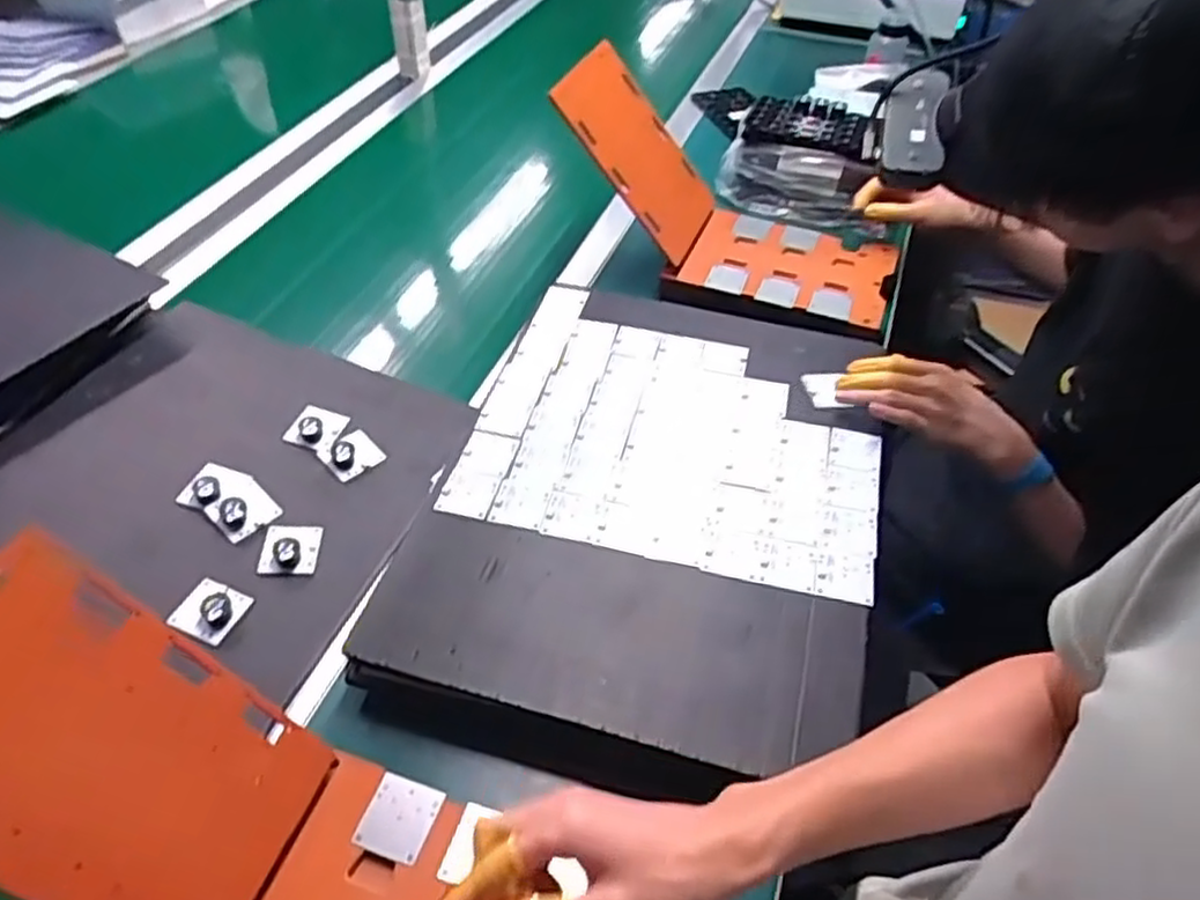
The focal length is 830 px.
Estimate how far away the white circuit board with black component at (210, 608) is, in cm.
66.7
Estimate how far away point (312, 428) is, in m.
0.799
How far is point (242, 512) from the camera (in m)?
0.724
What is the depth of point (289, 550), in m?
0.699
